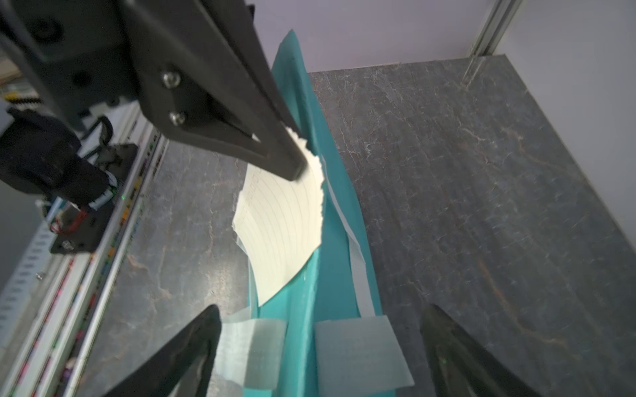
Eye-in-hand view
Distance from the end of the fingers to the lined receipt @ (x=277, y=222), please. (in centimetres) Reply in plain English. About 5.6 cm.
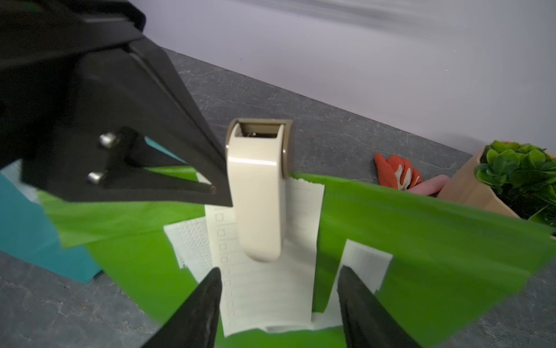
Distance from the end of the fingers to the orange glove @ (x=398, y=175), please. (in centimetres) Reply in plain English. About 35.5 cm.
